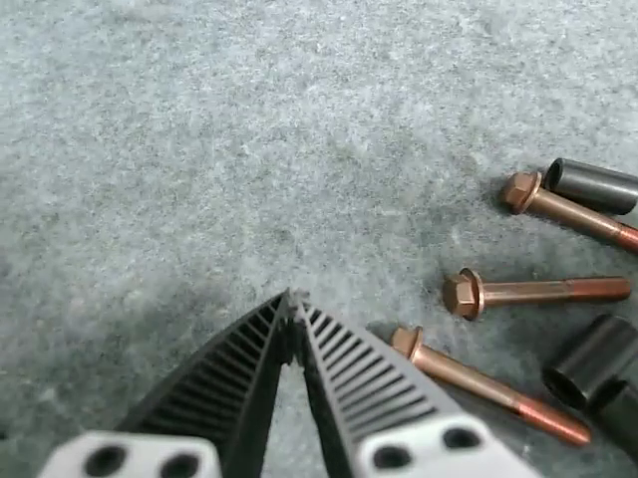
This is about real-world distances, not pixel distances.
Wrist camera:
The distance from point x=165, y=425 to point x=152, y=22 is 234 mm.
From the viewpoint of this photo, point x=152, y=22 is 247 mm away.
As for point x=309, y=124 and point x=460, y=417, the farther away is point x=309, y=124.
